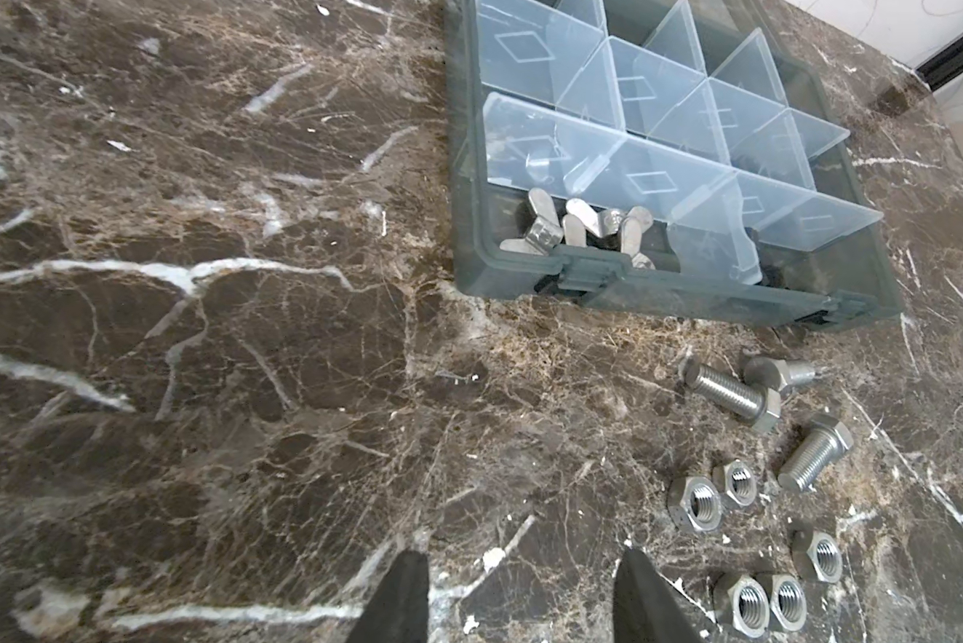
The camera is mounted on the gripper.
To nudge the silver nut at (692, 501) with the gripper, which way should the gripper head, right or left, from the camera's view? Right
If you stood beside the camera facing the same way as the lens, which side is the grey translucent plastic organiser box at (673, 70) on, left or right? Right
